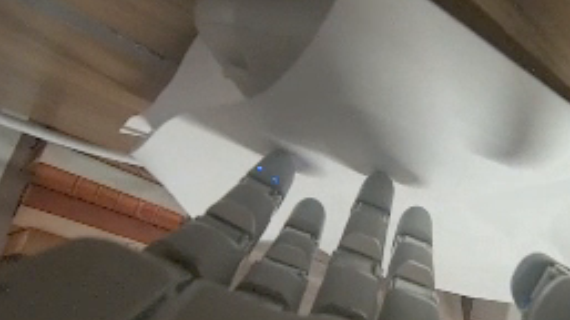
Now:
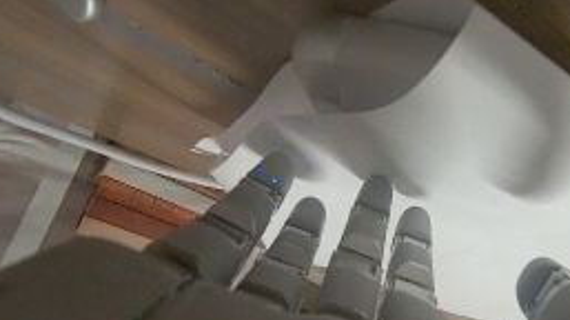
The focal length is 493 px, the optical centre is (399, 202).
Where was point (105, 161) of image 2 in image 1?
[42, 146]
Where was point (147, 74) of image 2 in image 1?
[67, 49]
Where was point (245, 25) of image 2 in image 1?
out of view
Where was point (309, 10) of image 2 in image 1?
out of view
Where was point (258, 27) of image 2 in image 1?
out of view
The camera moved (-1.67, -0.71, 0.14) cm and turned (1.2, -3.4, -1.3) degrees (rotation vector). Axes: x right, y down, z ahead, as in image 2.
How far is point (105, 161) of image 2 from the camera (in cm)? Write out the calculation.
Match in image 1: (42, 146)
Lens distortion: small
With the camera's turn undone = (42, 146) rotated by (-1.2, 3.4, 1.3) degrees = (87, 151)
Shift in x = 87 − 105 = -18 px
Pixels from centre = 87 − 399 = -312 px
Depth = (focal length × move right − pixels from centre × move ahead) / shift = (493 × (-1.67) − (-312) × 0.14) / (-18) = (-823.31 − (-43.68)) / (-18) = -779.63 / (-18) = 43.3 cm
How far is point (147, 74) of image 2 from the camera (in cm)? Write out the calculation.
Match in image 1: (67, 49)
Lens distortion: small, but non-square pixels can throw off triangulation
Depth ≈ 23.3 cm
